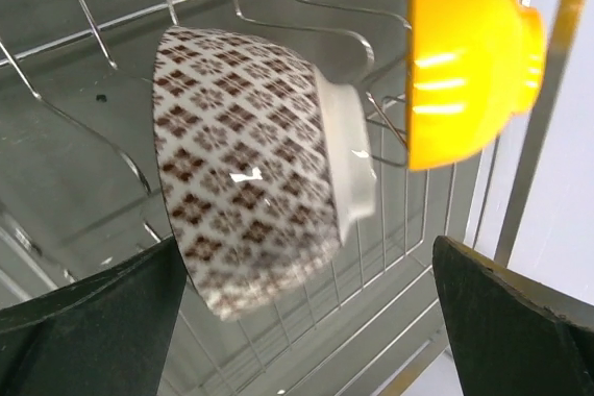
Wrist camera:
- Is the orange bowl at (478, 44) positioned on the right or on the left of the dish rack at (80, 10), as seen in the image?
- Right.
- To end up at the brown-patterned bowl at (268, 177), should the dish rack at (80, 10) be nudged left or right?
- Right.
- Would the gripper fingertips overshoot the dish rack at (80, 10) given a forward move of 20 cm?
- Yes.
